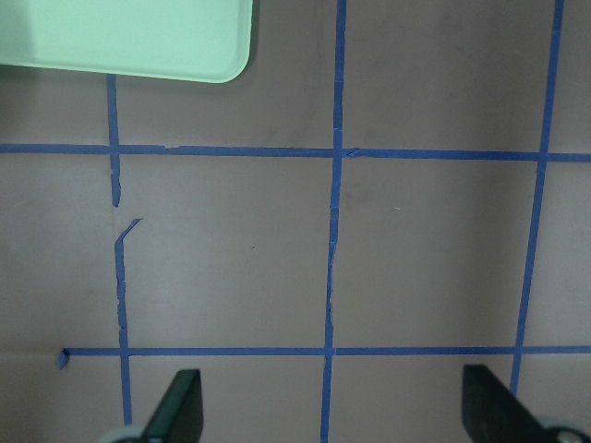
Guess how far the point at (488, 341) is from the lens. (in mm) Return JSON.
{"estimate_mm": 529}
how far is it the point at (474, 138) to the point at (322, 190)
(in mm) Return JSON.
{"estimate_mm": 181}
Straight-line distance, the point at (280, 341) to the point at (164, 339) (mm)? Return JSON.
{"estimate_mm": 136}
